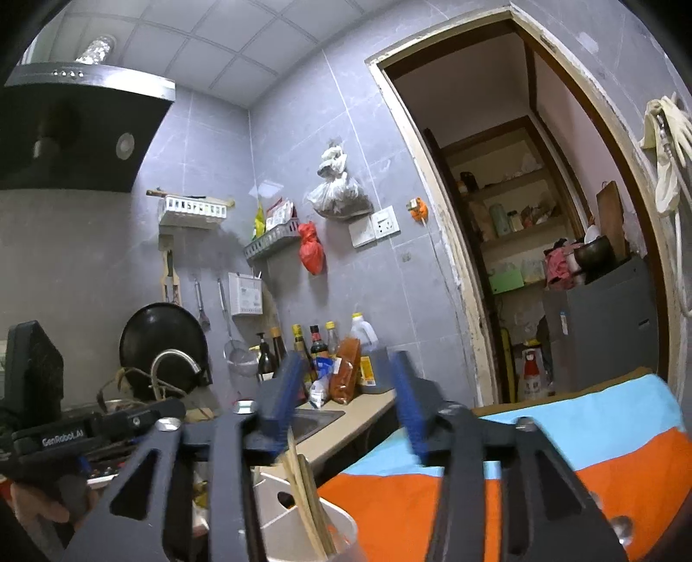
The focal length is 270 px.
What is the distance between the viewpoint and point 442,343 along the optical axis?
73.2cm

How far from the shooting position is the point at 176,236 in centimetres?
82.6

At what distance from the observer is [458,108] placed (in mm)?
1574

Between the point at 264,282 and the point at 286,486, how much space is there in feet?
3.32

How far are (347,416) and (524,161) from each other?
2086 mm

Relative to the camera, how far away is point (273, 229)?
95.1 centimetres

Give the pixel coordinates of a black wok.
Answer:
(164,346)

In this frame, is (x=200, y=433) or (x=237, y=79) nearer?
(x=200, y=433)

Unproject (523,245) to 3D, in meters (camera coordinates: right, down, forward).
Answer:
(1.330, -0.319, 1.628)

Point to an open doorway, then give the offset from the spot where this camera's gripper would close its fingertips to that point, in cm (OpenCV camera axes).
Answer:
(541,216), offset (146.0, -56.9, 138.5)

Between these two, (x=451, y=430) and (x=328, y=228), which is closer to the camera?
(x=451, y=430)

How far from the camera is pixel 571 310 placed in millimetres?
750

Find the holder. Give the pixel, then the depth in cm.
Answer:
(293, 515), 13.6 cm

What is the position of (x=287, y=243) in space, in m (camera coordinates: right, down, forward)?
(-0.219, -0.179, 1.027)

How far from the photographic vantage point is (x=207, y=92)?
3.396ft

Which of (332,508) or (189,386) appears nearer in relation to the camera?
(332,508)

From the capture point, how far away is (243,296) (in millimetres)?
935

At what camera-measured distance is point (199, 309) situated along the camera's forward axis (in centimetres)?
84.3

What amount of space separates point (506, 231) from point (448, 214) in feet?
4.32

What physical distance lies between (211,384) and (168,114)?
1.20 m
